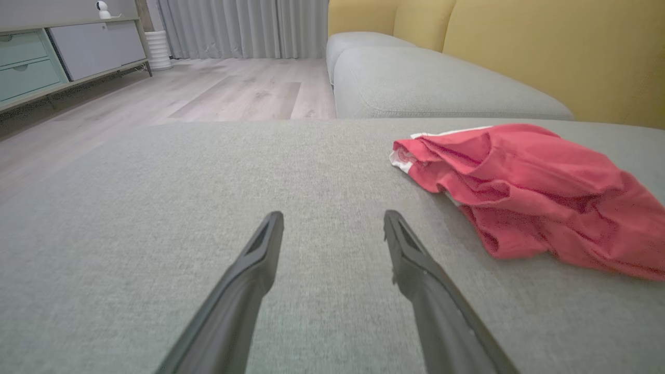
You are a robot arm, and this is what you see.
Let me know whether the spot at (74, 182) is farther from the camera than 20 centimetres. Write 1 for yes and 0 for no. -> 1
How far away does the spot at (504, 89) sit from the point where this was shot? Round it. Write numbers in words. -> sixty-four centimetres
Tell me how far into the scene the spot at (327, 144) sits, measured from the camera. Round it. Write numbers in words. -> thirty centimetres
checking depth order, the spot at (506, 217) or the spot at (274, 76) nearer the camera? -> the spot at (506, 217)
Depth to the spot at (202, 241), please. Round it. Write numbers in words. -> eighteen centimetres
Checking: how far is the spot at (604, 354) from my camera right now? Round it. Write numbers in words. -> thirteen centimetres
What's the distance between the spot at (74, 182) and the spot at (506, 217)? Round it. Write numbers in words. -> forty centimetres
